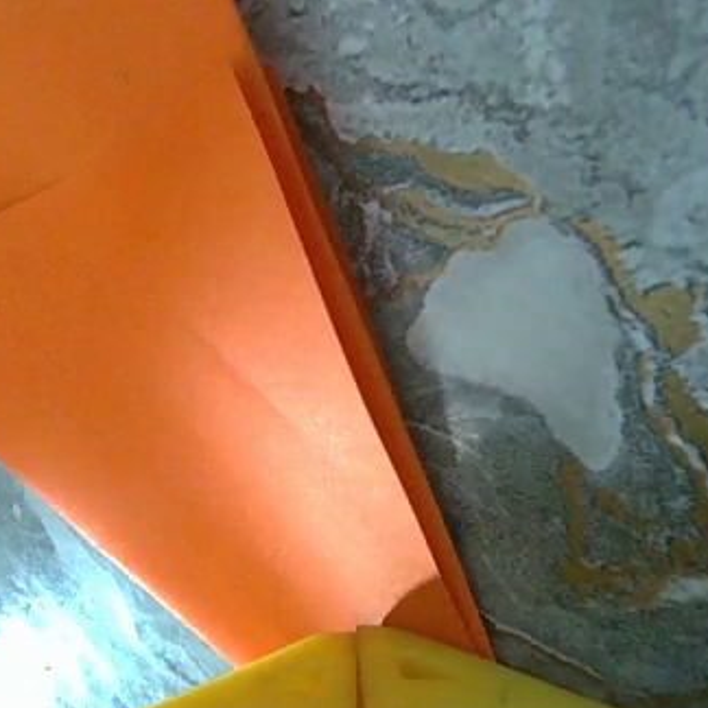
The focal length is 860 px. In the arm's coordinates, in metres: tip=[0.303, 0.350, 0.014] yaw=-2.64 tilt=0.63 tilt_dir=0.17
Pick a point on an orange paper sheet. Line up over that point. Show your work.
Orange paper sheet: pixel (73, 226)
Where the gripper would land: (373, 666)
Offset right in the image ≈ -0.039 m
Offset up in the image ≈ 0.047 m
Image right, in the arm's axes = (cos(yaw), sin(yaw)) = (cos(-2.64), sin(-2.64)) = (-0.877, -0.481)
Image up, in the arm's axes = (-sin(yaw), cos(yaw)) = (0.481, -0.877)
Move = offset right × image right + offset up × image up = -0.039 × (-0.877, -0.481) + 0.047 × (0.481, -0.877) = (0.057, -0.022) m
Goal = tip + move = (0.303, 0.350) + (0.057, -0.022) = (0.360, 0.328) m
Length of the move = √(0.057² + (-0.022)²) = 0.061 m
Lined up before moving (within 0.02 m)? 0.061 ≥ 0.02, so no
